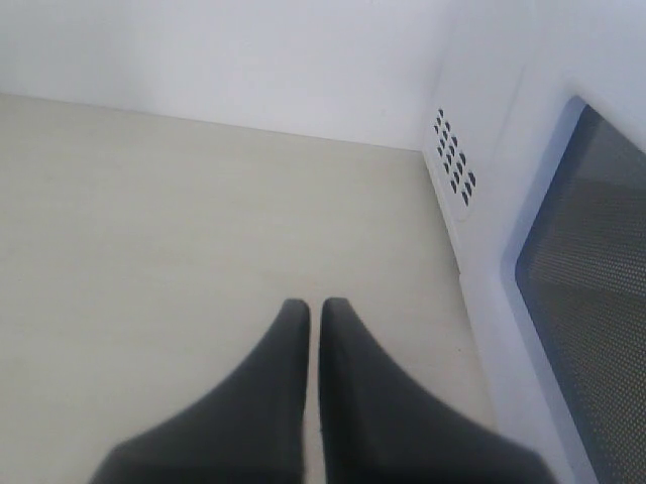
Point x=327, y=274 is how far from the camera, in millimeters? About 435 millimeters.
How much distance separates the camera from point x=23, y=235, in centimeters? Around 42.8 centimeters.
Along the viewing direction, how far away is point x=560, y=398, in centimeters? Roughly 27.9 centimeters.
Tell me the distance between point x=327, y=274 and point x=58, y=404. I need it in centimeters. I get 22.1 centimeters.
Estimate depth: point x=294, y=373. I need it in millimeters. Approximately 81 millimeters.
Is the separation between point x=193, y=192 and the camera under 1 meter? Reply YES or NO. YES
